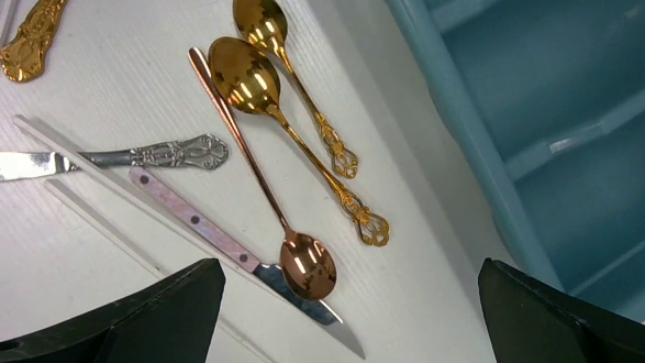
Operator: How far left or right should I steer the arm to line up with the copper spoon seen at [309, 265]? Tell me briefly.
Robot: It's 30 mm left.
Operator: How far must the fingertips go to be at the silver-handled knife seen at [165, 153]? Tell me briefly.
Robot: It measures 224 mm.
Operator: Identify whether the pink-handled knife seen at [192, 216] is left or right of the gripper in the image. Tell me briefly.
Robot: Left.
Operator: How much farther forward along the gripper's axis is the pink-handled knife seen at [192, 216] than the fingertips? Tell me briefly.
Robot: Close to 125 mm.
